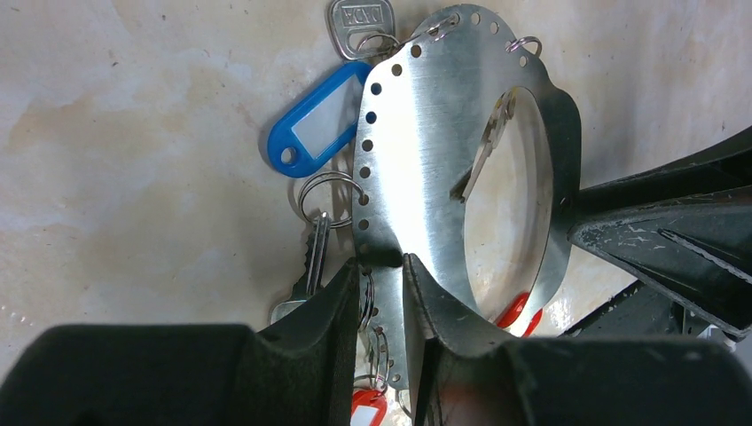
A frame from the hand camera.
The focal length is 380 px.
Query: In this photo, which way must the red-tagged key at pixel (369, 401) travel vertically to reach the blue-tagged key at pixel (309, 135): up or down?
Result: up
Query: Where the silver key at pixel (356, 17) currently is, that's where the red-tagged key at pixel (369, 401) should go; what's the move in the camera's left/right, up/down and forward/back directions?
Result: 0 cm left, 15 cm up and 3 cm back
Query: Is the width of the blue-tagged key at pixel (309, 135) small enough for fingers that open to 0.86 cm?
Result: no
